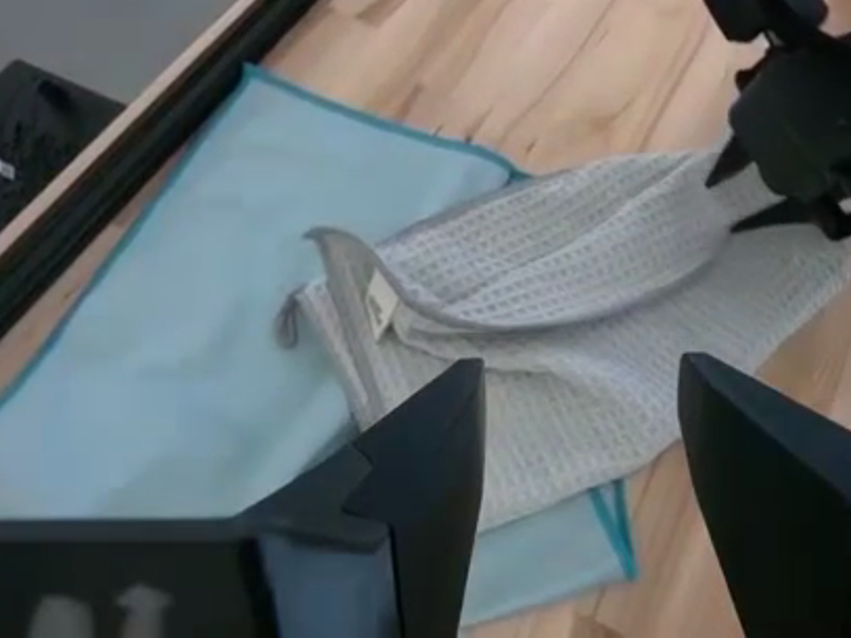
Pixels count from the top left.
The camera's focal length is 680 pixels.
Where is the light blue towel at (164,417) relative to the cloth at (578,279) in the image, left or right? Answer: Left
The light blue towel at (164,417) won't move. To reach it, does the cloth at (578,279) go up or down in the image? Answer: Down
